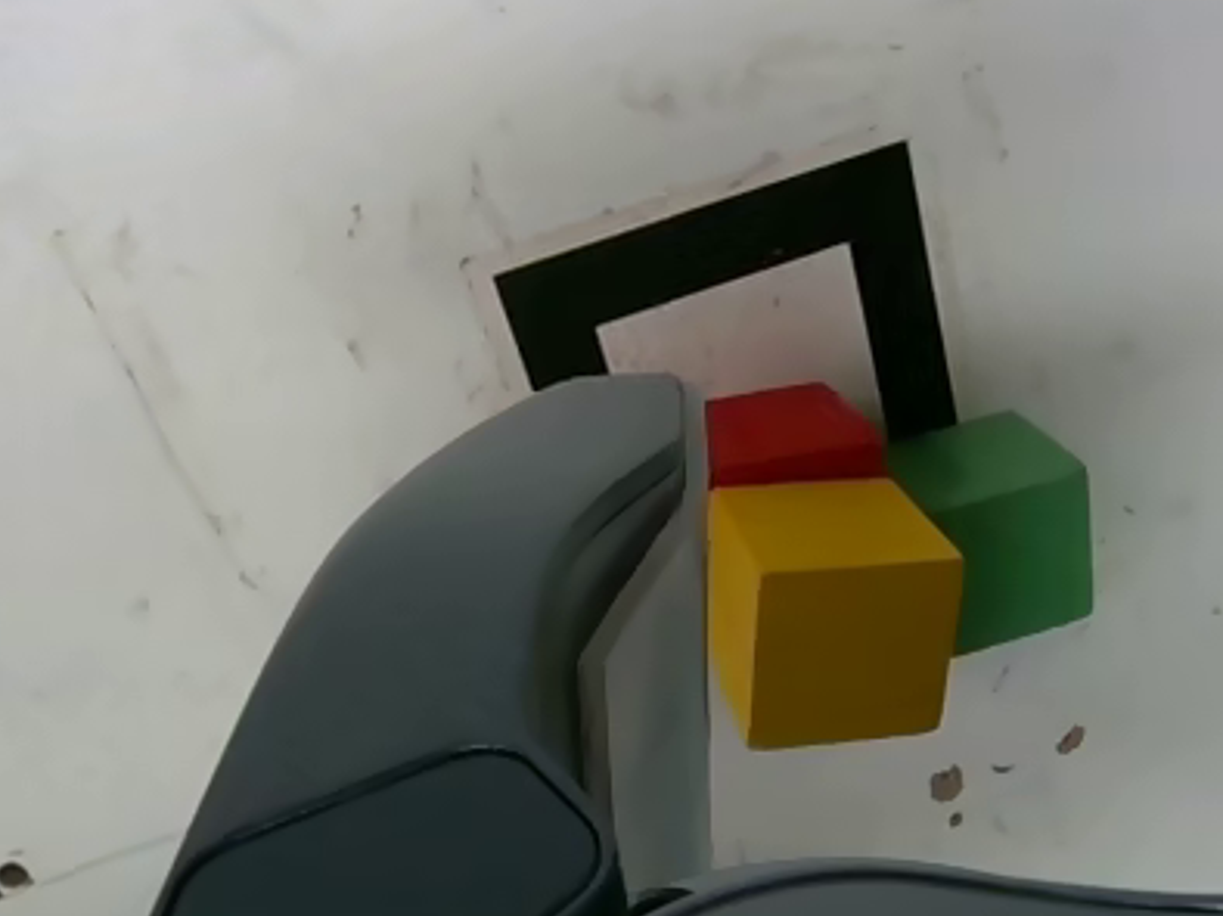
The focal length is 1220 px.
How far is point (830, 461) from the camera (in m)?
0.253
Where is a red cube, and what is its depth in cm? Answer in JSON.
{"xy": [799, 433], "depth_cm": 26.3}
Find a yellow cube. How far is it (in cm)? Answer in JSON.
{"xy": [833, 600], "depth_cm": 22.3}
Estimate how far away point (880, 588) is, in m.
0.223
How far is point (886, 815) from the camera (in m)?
0.353
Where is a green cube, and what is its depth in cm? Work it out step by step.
Location: (991, 479)
Endpoints: (972, 422), (1041, 628)
Size in pixels = sqrt((1041 - 972)^2 + (628 - 422)^2) = 217 px
Physical size: about 5.2 cm
Distance = focal length * physical size / size in pixels = 1220 * 5.2 / 217 = 29.2 cm
